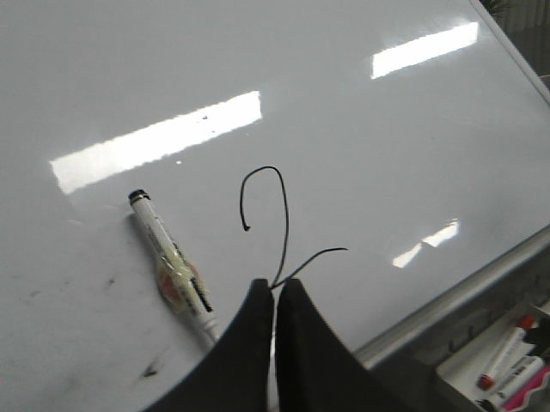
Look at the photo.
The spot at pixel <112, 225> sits 32.6 centimetres from the camera.
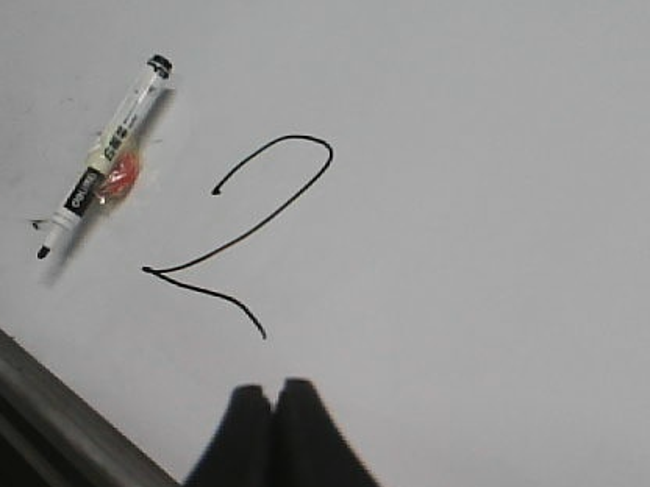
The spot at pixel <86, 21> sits 55.1 centimetres from the camera.
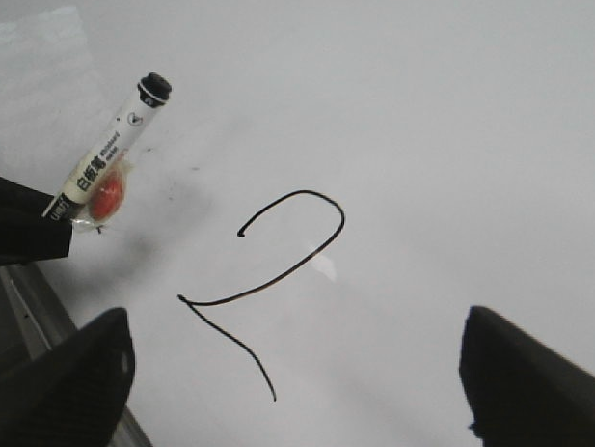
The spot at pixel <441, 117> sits 24.9 centimetres from the camera.
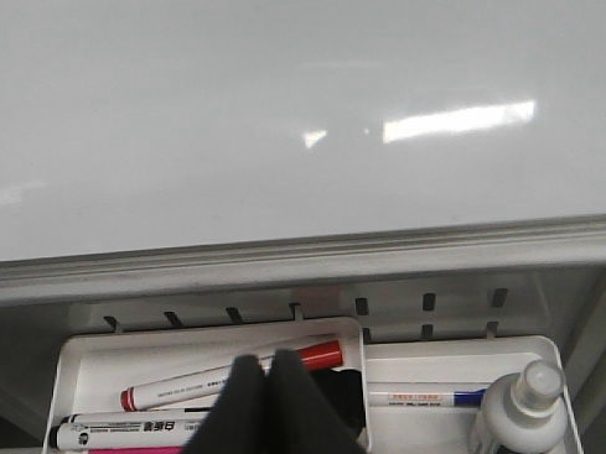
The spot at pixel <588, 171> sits 22.7 centimetres from the camera.
